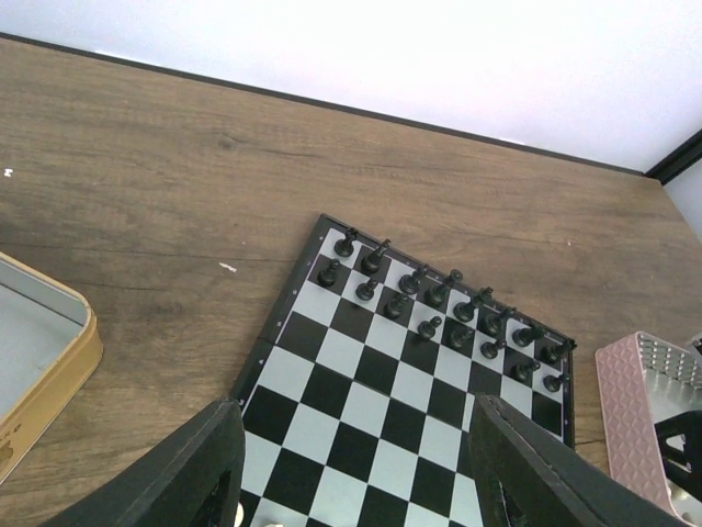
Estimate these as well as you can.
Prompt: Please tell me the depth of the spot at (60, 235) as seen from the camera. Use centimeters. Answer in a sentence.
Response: The spot at (60, 235) has a depth from the camera of 32 cm.

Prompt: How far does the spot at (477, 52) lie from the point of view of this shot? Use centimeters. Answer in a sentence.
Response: The range from the camera to the spot at (477, 52) is 53 cm.

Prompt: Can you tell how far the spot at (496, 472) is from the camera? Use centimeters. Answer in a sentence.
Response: The spot at (496, 472) sits 8 cm from the camera.

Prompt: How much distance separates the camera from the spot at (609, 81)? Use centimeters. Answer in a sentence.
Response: From the viewpoint of this photo, the spot at (609, 81) is 60 cm away.

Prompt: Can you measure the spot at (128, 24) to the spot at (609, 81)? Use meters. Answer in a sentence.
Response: distance from the spot at (128, 24) to the spot at (609, 81) is roughly 0.61 m

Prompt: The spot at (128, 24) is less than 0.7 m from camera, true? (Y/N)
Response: Y

